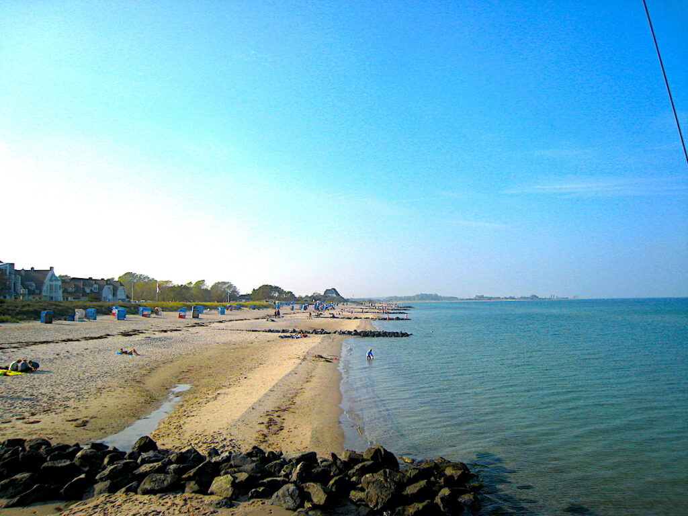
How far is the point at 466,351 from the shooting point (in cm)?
3061

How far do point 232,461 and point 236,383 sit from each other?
918 centimetres

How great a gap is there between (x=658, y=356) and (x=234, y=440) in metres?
31.0

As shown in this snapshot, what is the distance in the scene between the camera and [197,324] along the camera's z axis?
48.6m

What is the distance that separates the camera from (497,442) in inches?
430

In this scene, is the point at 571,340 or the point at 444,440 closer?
the point at 444,440

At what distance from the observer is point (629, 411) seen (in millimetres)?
14672

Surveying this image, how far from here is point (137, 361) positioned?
2033cm

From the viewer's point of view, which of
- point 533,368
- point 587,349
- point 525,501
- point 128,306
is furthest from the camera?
point 128,306

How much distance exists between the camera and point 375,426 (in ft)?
39.8

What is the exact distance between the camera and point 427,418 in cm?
1291

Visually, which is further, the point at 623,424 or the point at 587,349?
the point at 587,349

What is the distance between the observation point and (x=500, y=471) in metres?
9.07

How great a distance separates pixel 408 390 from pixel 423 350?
15.0 m

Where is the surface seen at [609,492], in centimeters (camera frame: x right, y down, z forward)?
(529, 469, 836)

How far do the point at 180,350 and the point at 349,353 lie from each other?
1156 centimetres

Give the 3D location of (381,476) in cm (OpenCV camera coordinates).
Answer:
(68, 390, 746)

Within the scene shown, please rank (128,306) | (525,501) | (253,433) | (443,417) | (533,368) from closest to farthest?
(525,501), (253,433), (443,417), (533,368), (128,306)

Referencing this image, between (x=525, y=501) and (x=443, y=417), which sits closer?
(x=525, y=501)

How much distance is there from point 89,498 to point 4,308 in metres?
42.4

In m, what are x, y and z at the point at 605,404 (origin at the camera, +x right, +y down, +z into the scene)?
(9.73, 5.44, 15.57)

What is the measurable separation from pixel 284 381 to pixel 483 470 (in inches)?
402

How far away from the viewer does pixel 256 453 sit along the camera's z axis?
8.54 m
